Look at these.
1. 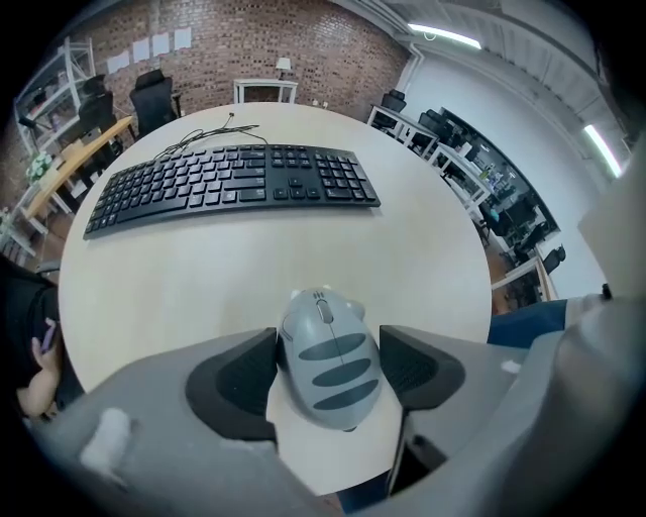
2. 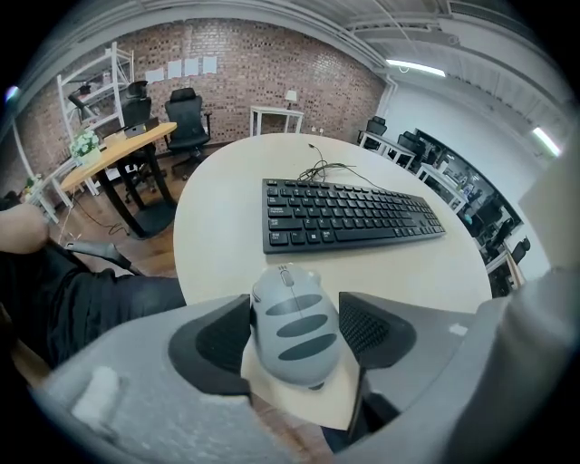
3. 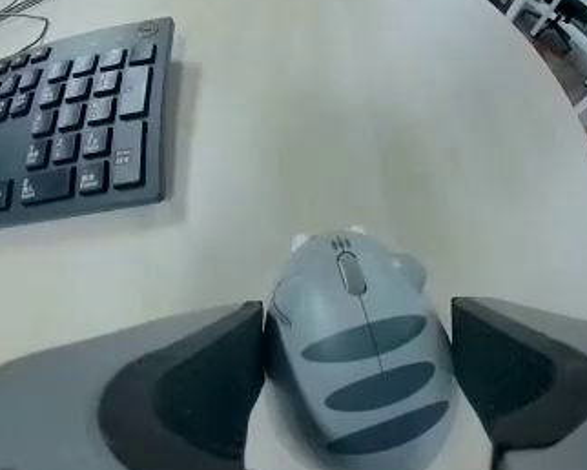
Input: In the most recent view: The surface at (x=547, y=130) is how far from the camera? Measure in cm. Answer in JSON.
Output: {"answer_cm": 17.0}
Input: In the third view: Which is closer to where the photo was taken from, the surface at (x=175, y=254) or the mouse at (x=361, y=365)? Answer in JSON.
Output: {"answer": "mouse at (x=361, y=365)"}
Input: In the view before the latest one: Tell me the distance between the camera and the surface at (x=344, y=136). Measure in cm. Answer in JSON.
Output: {"answer_cm": 331.5}
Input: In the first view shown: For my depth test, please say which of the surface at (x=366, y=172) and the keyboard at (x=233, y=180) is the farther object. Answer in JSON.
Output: {"answer": "surface at (x=366, y=172)"}
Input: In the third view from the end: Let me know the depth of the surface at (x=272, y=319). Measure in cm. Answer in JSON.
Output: {"answer_cm": 11.3}
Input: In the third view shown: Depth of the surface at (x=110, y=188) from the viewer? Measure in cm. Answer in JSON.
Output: {"answer_cm": 12.4}
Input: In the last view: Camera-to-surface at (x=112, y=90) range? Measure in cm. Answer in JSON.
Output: {"answer_cm": 13.0}
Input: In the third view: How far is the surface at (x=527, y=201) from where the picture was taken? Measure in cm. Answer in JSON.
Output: {"answer_cm": 14.9}
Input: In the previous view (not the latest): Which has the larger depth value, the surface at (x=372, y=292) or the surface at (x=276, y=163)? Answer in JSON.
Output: {"answer": "surface at (x=276, y=163)"}
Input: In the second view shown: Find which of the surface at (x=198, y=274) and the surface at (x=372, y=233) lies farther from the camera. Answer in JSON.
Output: {"answer": "surface at (x=372, y=233)"}
